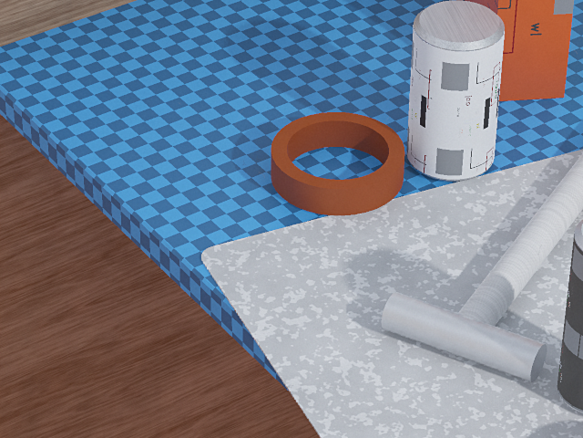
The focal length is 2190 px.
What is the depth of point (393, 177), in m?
1.601
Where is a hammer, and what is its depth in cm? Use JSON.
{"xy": [495, 295], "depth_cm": 148.5}
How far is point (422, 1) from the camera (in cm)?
184.0
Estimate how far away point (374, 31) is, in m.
1.801
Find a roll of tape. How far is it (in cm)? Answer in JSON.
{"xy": [337, 191], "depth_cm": 158.3}
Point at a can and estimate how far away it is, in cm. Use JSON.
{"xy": [455, 89], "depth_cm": 157.8}
